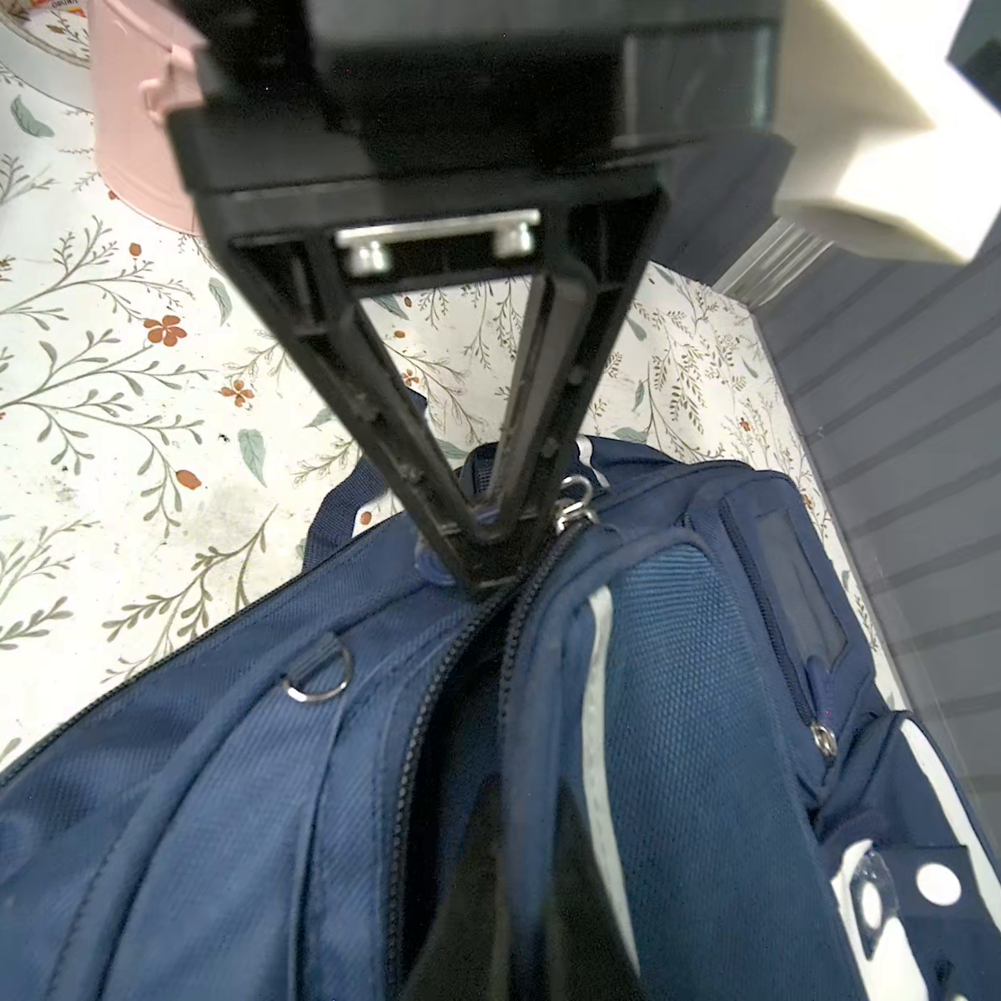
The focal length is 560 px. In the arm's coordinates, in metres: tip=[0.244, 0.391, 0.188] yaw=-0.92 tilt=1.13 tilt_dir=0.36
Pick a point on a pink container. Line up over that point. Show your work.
Pink container: at (138, 129)
Spot straight below the gripper: (285, 852)
Gap right in the image ≈ -0.145 m
Gap up in the image ≈ 0.285 m
Image right, in the arm's axes = (cos(yaw), sin(yaw)) = (cos(-0.92), sin(-0.92)) = (0.606, -0.796)
Image up, in the arm's axes = (-sin(yaw), cos(yaw)) = (0.796, 0.606)
Move = gap right × image right + gap up × image up = -0.145 × (0.606, -0.796) + 0.285 × (0.796, 0.606) = (0.139, 0.288) m
Goal = tip + move = (0.244, 0.391) + (0.139, 0.288) = (0.383, 0.679) m
Distance to move = √(0.139² + 0.288²) = 0.320 m
Lined up before the move (within 0.02 m)? 0.320 ≥ 0.02, so no
